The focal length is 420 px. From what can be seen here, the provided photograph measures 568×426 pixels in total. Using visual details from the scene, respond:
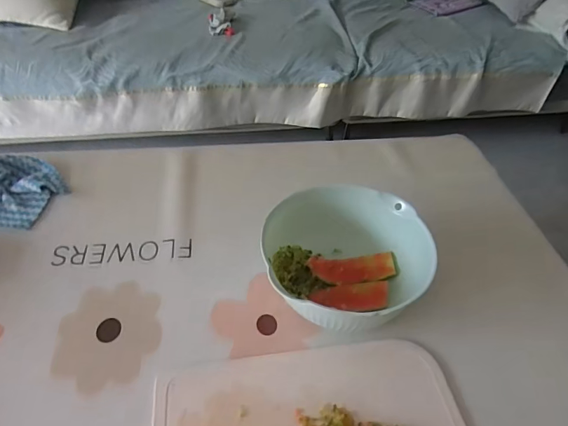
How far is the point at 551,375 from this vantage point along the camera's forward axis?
52.1cm

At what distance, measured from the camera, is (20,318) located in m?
0.58

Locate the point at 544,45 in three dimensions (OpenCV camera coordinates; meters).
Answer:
(0.902, -0.579, 1.450)

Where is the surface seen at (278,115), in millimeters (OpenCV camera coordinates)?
(-18, -331, 1415)

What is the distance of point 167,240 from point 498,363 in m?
0.51

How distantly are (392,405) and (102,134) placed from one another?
1240 mm

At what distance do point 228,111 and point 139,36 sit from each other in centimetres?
35.5

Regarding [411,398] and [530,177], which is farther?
[530,177]

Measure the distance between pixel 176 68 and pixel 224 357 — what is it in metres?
0.98

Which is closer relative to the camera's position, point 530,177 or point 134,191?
point 134,191

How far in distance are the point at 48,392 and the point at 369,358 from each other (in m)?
0.40

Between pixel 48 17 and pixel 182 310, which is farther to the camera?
pixel 48 17

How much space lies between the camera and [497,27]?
148.9 cm

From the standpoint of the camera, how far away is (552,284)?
24.41 inches

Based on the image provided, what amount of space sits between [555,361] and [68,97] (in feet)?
4.43

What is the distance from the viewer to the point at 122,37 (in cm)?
129.4

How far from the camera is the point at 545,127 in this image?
188.7 cm

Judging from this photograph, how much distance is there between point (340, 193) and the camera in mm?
645

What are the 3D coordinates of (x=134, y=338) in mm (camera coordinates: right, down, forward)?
(-198, 166, 553)

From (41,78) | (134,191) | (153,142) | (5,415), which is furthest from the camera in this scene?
(153,142)

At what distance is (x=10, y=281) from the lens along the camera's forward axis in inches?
24.51

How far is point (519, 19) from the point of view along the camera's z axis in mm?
1509

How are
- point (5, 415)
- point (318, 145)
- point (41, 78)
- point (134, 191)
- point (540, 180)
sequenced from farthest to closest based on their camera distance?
1. point (540, 180)
2. point (41, 78)
3. point (318, 145)
4. point (134, 191)
5. point (5, 415)
